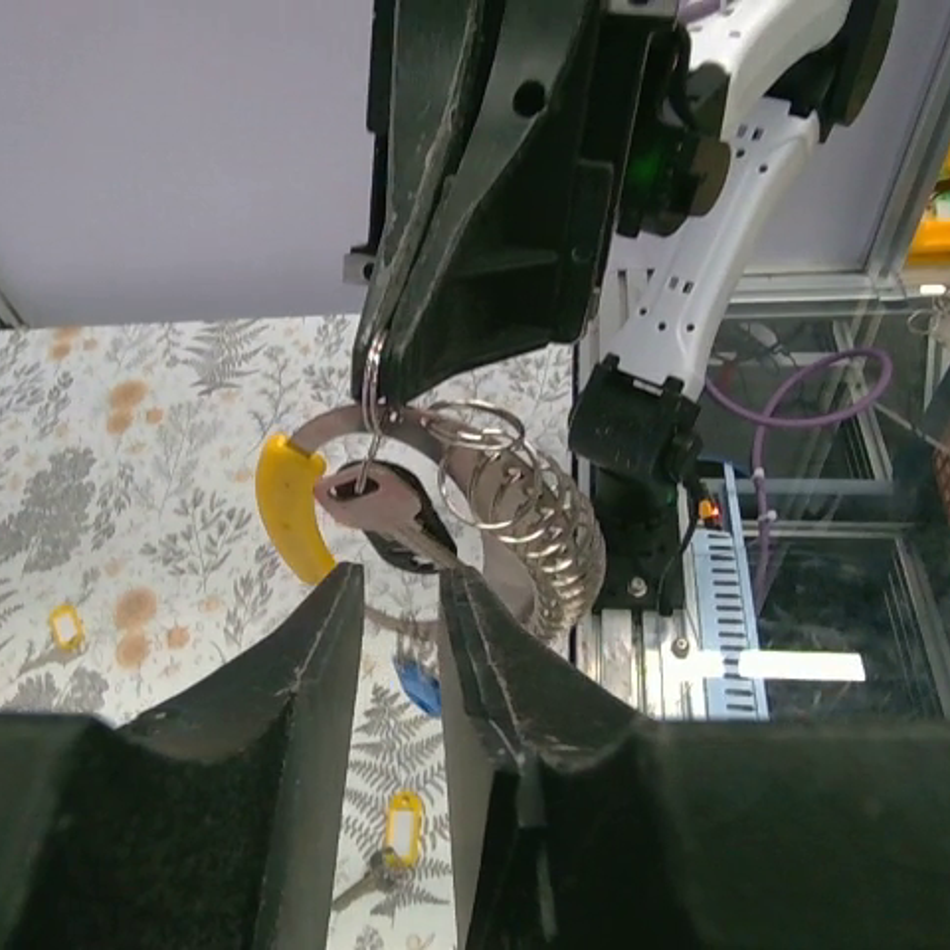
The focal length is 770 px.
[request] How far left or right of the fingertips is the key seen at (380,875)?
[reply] Left: 0.018 m
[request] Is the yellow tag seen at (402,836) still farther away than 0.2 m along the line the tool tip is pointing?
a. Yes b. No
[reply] b.
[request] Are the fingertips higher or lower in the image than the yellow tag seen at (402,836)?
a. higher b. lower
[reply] a.
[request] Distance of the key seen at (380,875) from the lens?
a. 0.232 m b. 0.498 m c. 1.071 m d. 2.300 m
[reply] b.
